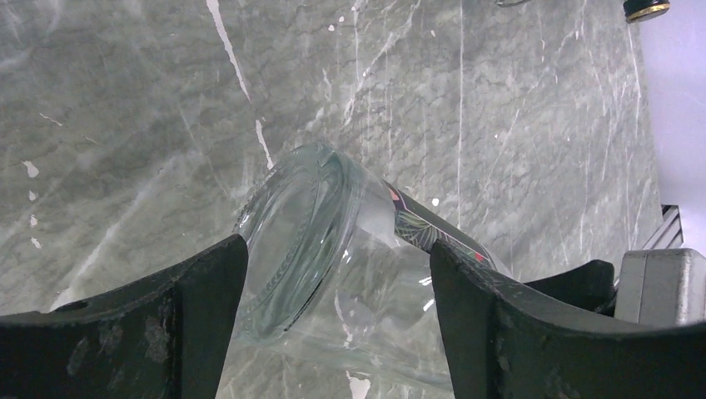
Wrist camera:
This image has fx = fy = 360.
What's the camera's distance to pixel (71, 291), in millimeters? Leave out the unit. 156
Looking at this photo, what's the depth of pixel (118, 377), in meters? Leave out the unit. 0.07
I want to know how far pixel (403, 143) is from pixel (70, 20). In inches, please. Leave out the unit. 8
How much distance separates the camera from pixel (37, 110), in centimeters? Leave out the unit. 15
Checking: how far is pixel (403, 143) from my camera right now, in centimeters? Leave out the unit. 26
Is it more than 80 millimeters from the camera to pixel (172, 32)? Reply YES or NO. YES
